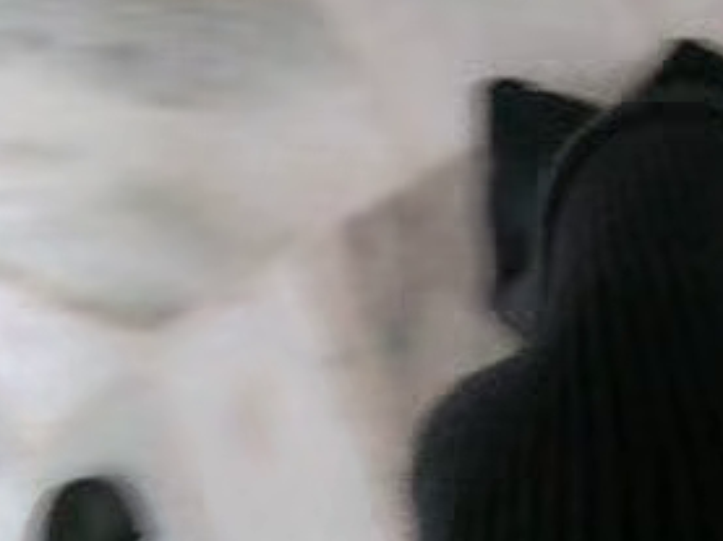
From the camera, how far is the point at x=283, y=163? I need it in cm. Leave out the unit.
67.2
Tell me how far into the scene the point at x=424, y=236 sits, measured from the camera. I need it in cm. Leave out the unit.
65.1
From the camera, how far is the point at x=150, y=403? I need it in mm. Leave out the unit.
671
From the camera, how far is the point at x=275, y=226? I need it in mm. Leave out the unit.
669
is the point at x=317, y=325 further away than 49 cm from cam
Yes.
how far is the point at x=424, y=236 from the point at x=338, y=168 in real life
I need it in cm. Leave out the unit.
6.9
